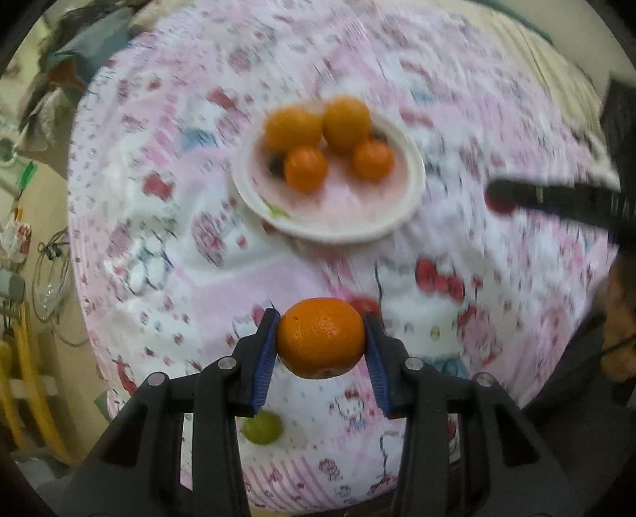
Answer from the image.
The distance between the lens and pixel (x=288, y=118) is 8.4 inches.
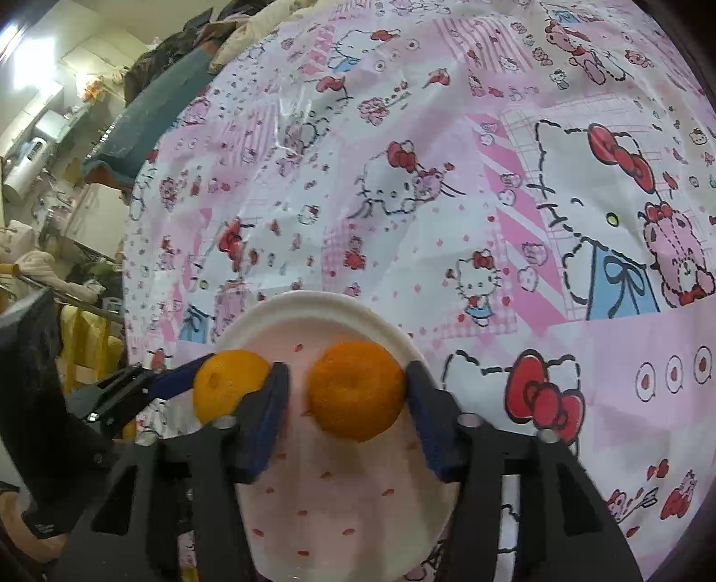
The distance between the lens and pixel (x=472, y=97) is 6.7 inches.
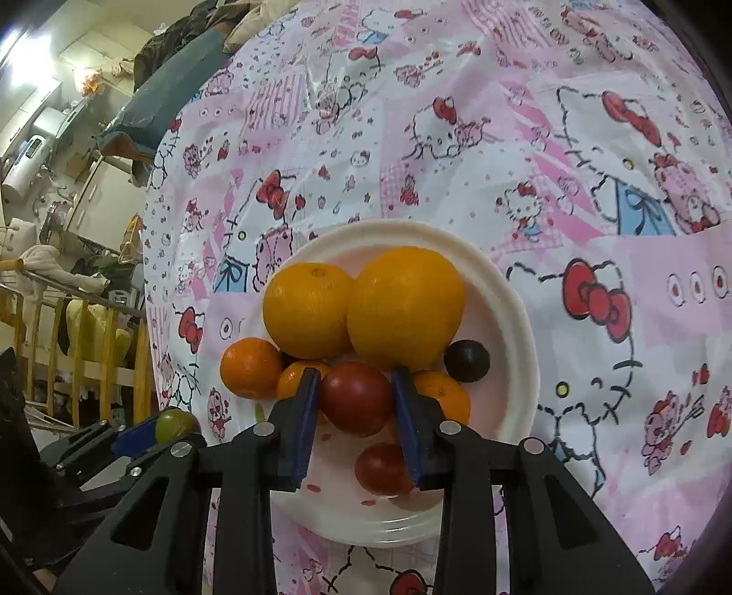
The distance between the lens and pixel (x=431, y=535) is 4.0 inches.
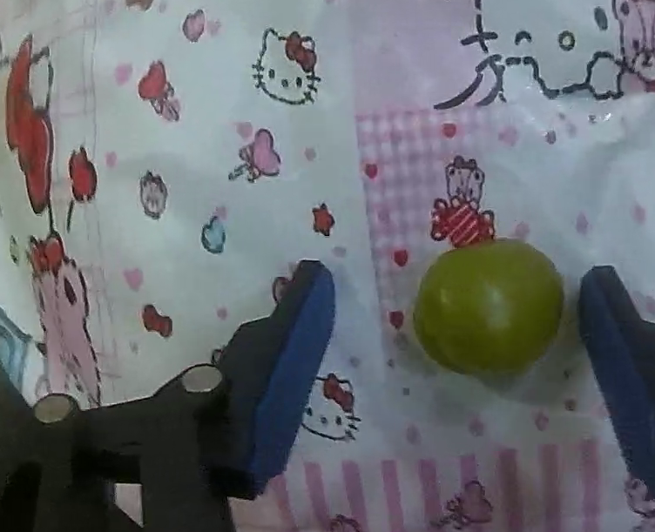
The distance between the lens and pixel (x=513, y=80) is 4.6 inches.
